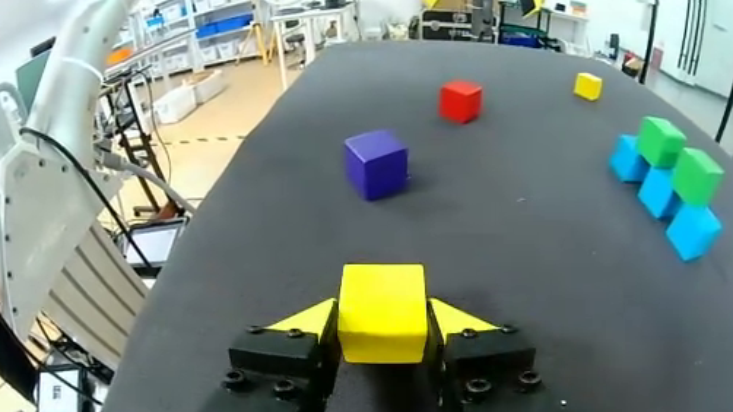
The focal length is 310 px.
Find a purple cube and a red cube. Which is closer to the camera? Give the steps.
Purple cube: at (375, 157), depth ≈ 17.8 cm
Red cube: at (460, 98), depth ≈ 26.9 cm
Compare the depths: 17.8 < 26.9
Answer: purple cube
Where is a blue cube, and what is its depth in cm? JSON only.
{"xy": [628, 164], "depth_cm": 20.1}
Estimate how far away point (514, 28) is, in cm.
332.7
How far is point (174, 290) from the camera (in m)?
0.13
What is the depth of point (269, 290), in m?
0.14
